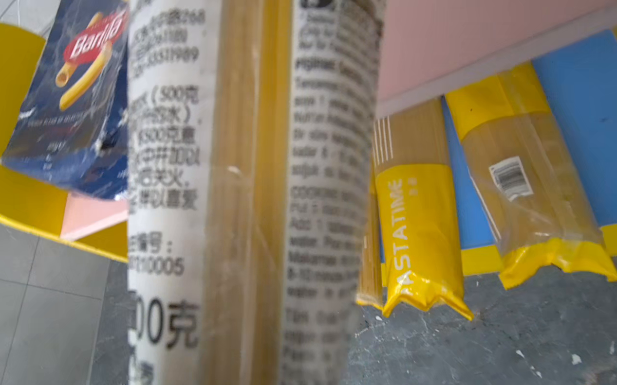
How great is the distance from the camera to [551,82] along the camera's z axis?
429 millimetres

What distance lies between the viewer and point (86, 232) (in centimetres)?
26.2

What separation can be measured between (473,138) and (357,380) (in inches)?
13.67

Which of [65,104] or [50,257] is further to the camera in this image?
[50,257]

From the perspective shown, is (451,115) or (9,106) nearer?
(9,106)

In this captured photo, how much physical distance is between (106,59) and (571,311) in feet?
1.823

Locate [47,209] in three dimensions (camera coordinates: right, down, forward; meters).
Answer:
(-0.244, 0.014, 0.261)

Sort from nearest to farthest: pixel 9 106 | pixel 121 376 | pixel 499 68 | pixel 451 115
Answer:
pixel 499 68 → pixel 9 106 → pixel 451 115 → pixel 121 376

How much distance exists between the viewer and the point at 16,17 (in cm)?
42.7

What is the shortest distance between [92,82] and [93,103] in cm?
2.7

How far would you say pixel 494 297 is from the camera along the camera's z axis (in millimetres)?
494

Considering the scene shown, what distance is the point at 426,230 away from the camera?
37.3 cm

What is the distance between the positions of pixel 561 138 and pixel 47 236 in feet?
1.627

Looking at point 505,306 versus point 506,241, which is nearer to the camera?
point 506,241

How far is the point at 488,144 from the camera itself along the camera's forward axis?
0.388 metres

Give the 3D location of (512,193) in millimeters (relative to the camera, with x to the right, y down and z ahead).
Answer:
(179, 3, 359)

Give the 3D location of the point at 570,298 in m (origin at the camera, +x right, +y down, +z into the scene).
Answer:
(0.299, 0.122, 0.470)

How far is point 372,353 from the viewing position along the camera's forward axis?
514 millimetres

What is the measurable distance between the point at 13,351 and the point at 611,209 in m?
1.045

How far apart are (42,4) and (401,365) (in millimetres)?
714

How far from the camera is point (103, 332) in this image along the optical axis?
29.27 inches

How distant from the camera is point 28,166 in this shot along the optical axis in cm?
19.6

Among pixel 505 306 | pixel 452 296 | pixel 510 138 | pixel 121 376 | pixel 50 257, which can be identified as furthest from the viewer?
pixel 50 257
